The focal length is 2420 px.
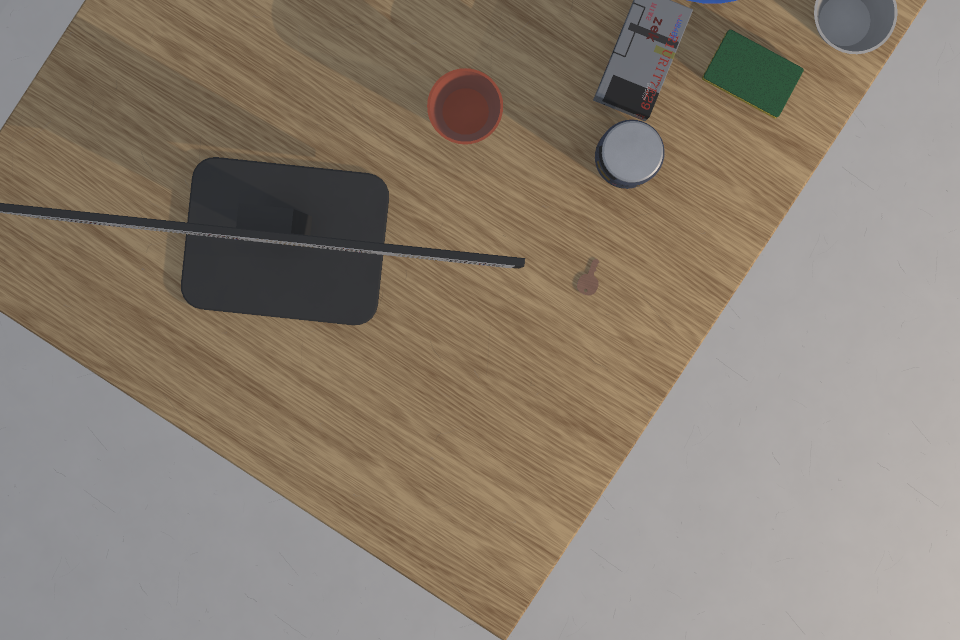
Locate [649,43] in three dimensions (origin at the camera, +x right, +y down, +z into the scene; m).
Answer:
(0.183, -0.299, 2.616)

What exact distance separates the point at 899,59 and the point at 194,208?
4.024 ft

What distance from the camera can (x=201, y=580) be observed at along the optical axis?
3469 millimetres

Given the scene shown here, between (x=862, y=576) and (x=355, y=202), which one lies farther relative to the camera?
(x=862, y=576)

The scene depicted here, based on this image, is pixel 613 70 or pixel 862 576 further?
pixel 862 576

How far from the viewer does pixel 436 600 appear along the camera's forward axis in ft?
11.38

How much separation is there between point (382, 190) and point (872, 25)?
572 mm

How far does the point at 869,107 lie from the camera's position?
11.348 ft

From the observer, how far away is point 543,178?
2691 mm

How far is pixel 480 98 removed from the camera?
8.812ft

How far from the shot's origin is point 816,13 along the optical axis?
8.548 feet

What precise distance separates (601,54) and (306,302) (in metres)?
0.43

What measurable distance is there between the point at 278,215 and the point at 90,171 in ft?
1.21

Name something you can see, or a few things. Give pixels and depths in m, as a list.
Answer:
- box [642,56]: 2.616 m
- key [589,280]: 2.690 m

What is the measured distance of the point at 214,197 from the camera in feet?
8.80

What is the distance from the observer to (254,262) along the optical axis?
8.801ft

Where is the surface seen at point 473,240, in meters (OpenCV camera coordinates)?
(-0.007, -0.088, 2.692)
